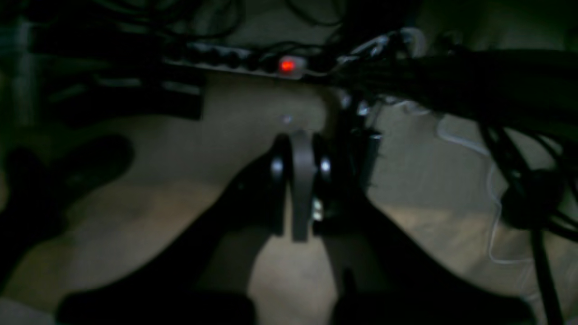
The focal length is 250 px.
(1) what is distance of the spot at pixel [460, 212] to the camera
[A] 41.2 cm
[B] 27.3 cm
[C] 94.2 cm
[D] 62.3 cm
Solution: [A]
